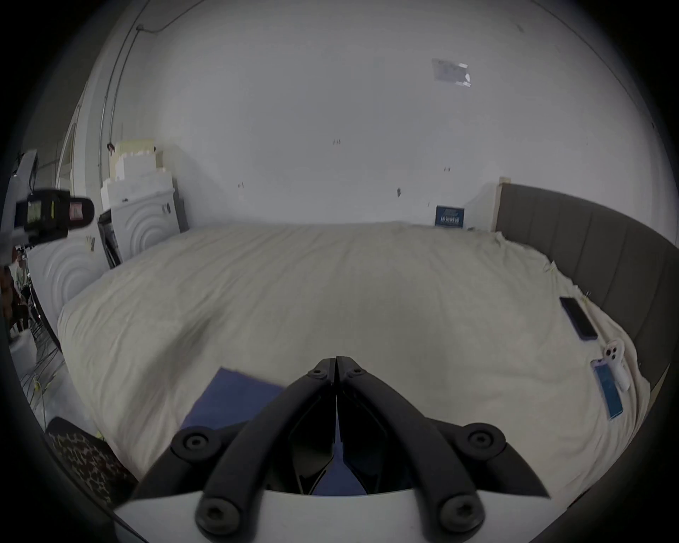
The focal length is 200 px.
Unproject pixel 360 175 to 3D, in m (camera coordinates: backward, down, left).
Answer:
(-1.012, -0.527, -0.112)

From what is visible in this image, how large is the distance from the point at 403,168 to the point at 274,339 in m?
1.03

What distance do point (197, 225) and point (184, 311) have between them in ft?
4.30

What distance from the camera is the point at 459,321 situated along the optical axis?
1.097 feet

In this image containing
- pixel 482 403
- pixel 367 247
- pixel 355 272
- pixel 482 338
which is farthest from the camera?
pixel 367 247

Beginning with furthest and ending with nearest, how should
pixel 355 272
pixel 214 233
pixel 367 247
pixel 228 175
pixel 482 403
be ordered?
pixel 228 175 → pixel 214 233 → pixel 367 247 → pixel 355 272 → pixel 482 403

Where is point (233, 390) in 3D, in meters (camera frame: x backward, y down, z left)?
(-0.221, 0.163, 0.147)

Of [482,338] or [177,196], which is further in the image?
[177,196]

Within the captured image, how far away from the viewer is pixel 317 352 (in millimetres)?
292

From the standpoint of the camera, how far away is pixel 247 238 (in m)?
0.86

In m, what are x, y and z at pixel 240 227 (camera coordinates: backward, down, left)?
(-1.092, -0.270, 0.595)

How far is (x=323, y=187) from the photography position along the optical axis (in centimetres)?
107.1

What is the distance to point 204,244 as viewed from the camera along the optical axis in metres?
0.81

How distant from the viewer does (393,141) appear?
0.90m

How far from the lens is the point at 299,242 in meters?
0.76

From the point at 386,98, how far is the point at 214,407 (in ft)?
4.35

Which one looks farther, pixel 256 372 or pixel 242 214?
pixel 242 214

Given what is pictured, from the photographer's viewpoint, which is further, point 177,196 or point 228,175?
point 177,196

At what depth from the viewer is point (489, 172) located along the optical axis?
0.85 metres

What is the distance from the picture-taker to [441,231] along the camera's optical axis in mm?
892

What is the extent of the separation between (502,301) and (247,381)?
1.735ft

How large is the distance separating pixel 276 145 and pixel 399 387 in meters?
1.26

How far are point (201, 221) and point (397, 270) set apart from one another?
1.51 m
